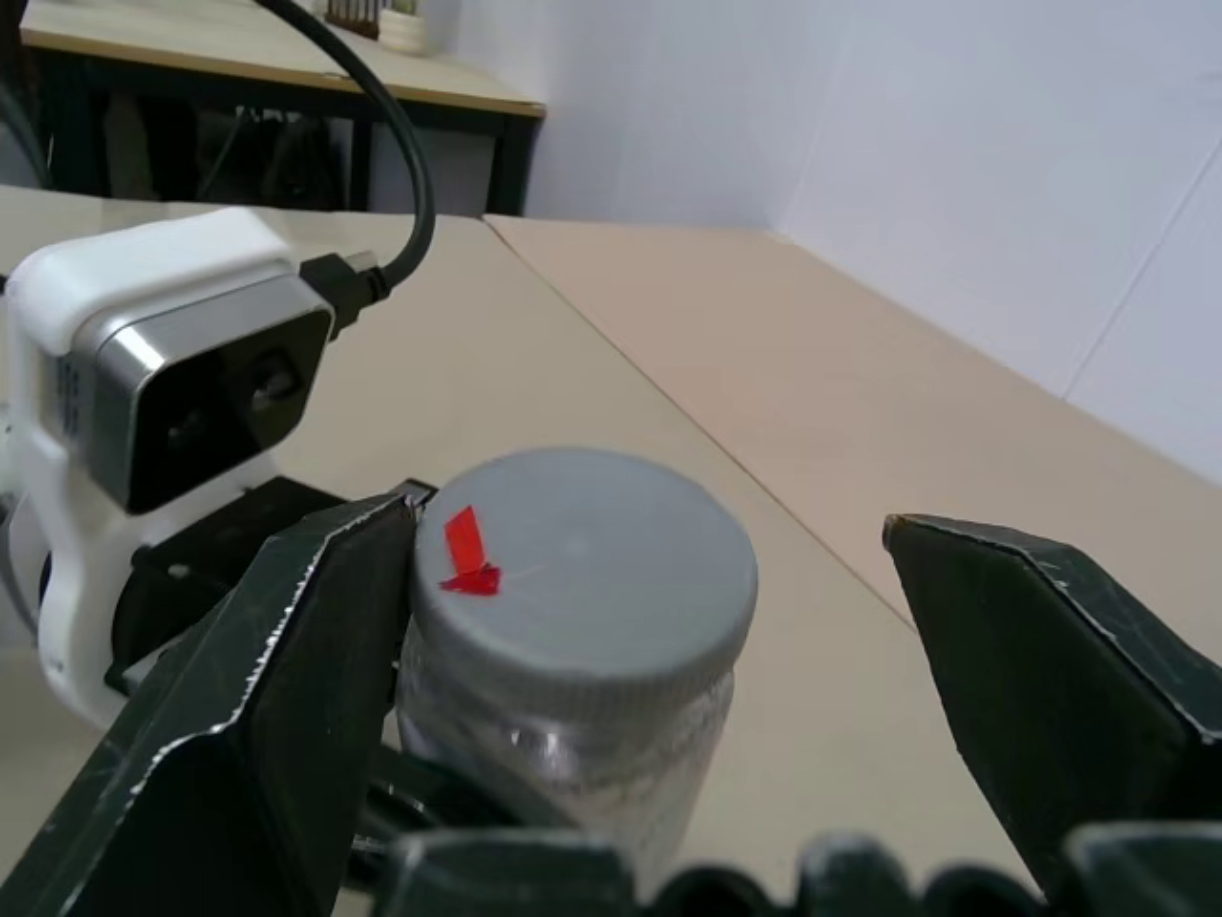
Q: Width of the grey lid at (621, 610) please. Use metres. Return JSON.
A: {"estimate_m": 0.044}
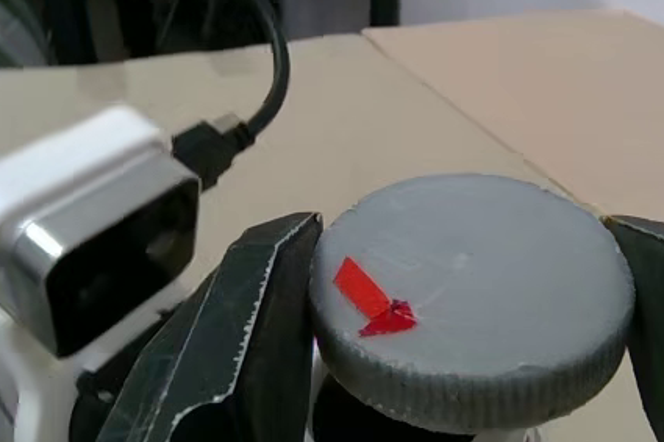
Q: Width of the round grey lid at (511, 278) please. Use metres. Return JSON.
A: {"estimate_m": 0.044}
